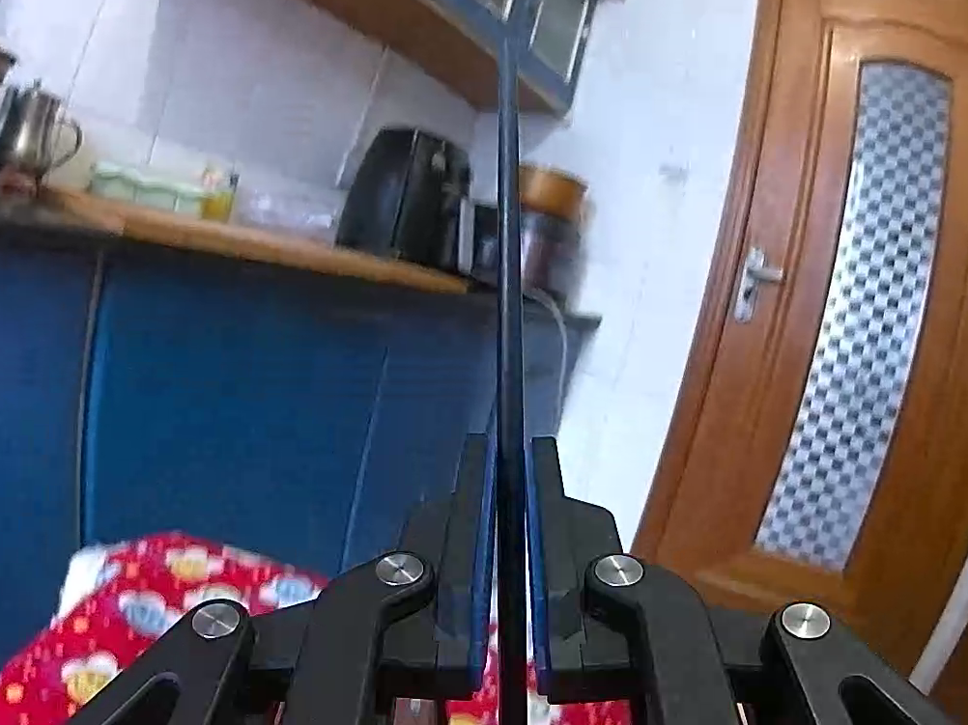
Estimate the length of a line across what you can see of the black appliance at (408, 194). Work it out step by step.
Real span ≈ 24.7 cm
Endpoints: (353, 182), (467, 207)
Span in pixels = √((467 − 353)² + (207 − 182)²) = 117 px
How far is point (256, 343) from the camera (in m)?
0.662
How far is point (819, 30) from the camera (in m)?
1.339
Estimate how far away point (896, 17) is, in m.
1.236
